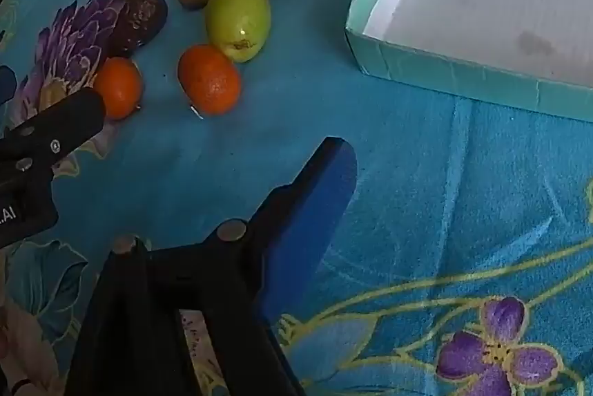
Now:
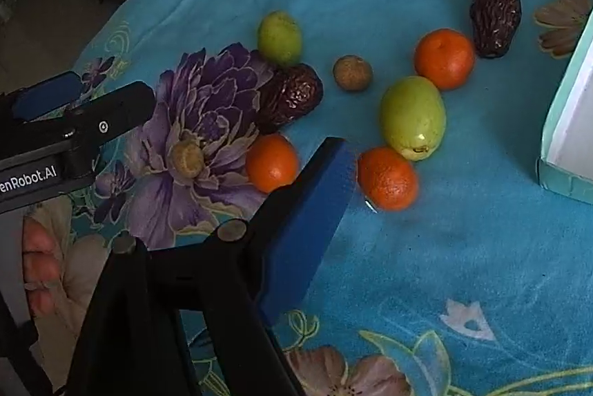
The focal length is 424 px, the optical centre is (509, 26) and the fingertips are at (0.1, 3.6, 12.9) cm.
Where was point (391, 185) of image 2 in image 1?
[206, 80]
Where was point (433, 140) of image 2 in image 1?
[254, 36]
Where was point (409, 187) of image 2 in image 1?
[227, 84]
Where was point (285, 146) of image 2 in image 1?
[130, 69]
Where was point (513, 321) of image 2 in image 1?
[331, 225]
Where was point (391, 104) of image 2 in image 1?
[215, 3]
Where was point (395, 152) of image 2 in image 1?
[217, 50]
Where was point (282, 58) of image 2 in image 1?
out of view
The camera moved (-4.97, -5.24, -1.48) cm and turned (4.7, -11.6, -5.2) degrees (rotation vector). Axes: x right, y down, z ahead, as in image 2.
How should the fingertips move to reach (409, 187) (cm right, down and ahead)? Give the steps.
Same point in image 1: (227, 84)
Lens distortion: too large to triangulate
Depth by eye ≈ 20.3 cm
Right of the camera ≈ -5.1 cm
Down from the camera ≈ 8.3 cm
Offset = (right, down, depth) - fingertips = (-5.1, 8.3, 20.3) - (0.1, 3.6, 12.9) = (-5.2, 4.7, 7.4) cm
Would the fingertips close on that exact spot? no
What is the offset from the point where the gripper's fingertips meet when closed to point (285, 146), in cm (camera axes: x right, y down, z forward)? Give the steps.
Same point in image 1: (130, 69)
Lens distortion: too large to triangulate
Depth by eye ≈ 22.0 cm
Right of the camera ≈ -13.3 cm
Down from the camera ≈ 7.1 cm
Offset = (right, down, depth) - fingertips = (-13.3, 7.1, 22.0) - (0.1, 3.6, 12.9) = (-13.4, 3.5, 9.1) cm
Would the fingertips close on that exact spot? no
